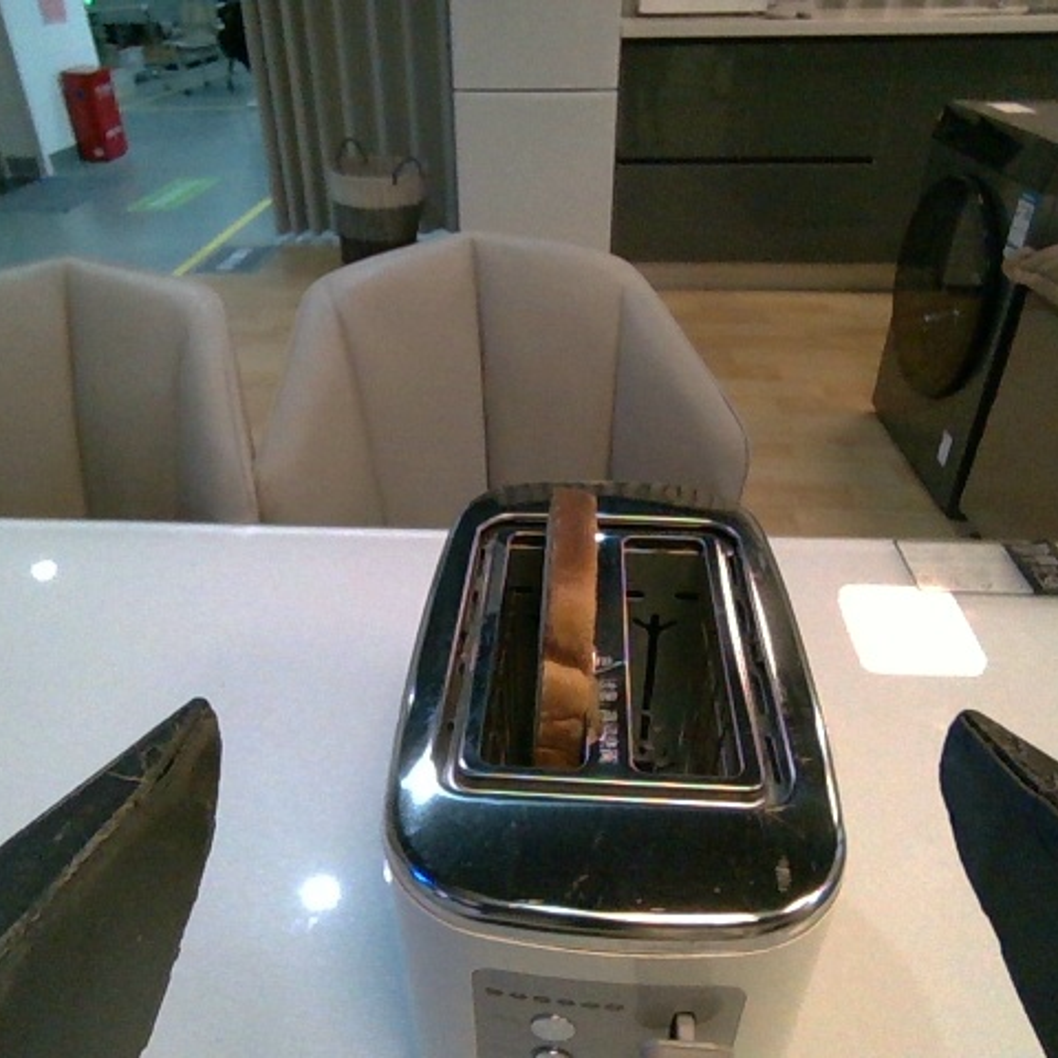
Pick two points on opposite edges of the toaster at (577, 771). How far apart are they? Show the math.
Actual span ≈ 14.7 cm
Edges: (391, 771), (832, 771)
Span in the image = 832 − 391 = 441 px
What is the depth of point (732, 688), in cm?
33.4
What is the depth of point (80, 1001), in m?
0.07
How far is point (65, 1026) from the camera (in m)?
0.07
